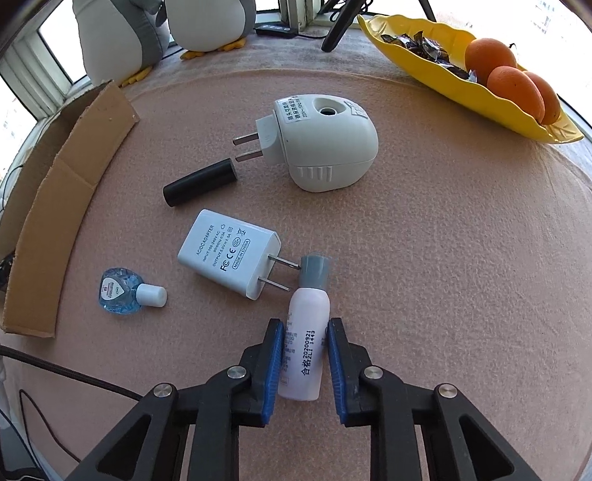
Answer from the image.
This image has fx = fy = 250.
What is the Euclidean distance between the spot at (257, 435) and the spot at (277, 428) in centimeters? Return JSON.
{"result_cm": 1.3}

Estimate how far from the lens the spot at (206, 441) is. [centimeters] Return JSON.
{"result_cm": 4.3}

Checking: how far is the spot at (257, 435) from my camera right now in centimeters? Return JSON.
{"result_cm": 10.3}

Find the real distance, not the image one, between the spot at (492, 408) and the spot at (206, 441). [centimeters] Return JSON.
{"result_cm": 16.6}

